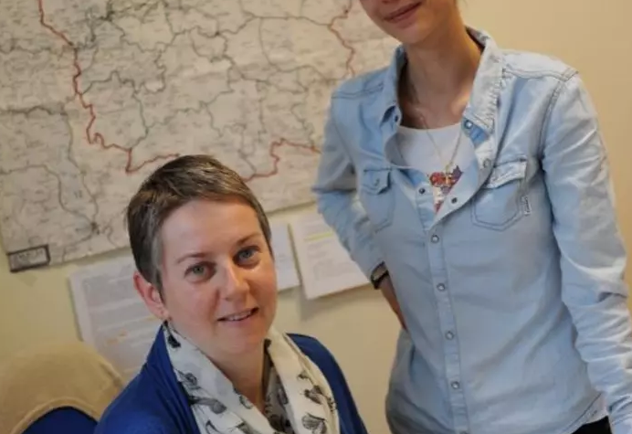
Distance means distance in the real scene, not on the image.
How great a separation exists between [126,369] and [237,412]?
738mm

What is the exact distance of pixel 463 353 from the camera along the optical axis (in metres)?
1.32

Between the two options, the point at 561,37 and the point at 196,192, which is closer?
the point at 196,192

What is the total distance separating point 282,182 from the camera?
195cm

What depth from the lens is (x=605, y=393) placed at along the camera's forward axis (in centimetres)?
119

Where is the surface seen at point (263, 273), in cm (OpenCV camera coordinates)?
(-7, 8, 119)

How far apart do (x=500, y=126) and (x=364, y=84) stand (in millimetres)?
282

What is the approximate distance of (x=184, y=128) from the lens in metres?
1.85

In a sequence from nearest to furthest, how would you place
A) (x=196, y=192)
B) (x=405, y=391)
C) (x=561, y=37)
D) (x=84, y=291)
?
(x=196, y=192), (x=405, y=391), (x=84, y=291), (x=561, y=37)

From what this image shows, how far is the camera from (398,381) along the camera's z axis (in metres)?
1.46

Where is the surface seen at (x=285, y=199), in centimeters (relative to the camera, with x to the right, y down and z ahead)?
(-7, -4, 195)

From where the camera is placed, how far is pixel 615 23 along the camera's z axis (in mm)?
2281

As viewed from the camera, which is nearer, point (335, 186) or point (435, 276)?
point (435, 276)

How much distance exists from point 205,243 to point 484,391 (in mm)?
493

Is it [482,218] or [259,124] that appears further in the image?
[259,124]

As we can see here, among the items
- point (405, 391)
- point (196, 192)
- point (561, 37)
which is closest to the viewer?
point (196, 192)

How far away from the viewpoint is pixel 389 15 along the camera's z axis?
126 cm

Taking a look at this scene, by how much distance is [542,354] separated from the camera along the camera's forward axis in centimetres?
128

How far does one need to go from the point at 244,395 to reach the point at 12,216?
0.76 m

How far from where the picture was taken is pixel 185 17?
1832 mm

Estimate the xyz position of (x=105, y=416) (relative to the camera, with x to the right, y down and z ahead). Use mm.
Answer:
(-285, 269, 1169)

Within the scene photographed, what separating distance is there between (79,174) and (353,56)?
0.67 meters

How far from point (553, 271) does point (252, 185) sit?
2.74 ft
